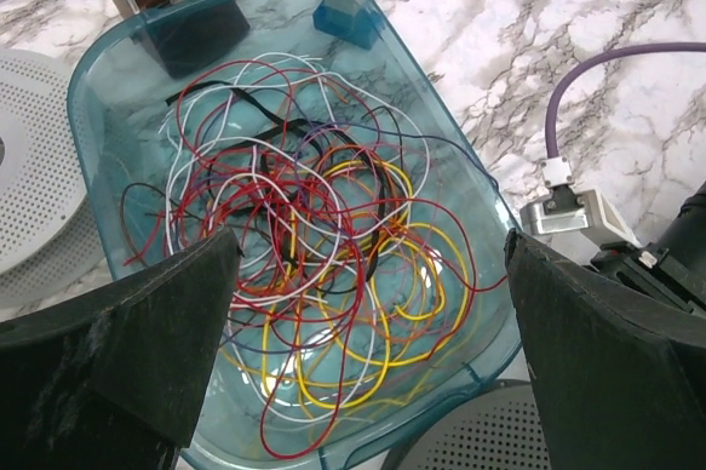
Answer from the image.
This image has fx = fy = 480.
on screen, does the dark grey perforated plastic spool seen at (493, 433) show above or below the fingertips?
The dark grey perforated plastic spool seen at (493, 433) appears below the fingertips in the frame.

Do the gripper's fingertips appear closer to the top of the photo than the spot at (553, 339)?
Yes.

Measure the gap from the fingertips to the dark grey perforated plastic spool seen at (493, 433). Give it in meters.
The fingertips are 0.204 meters from the dark grey perforated plastic spool seen at (493, 433).

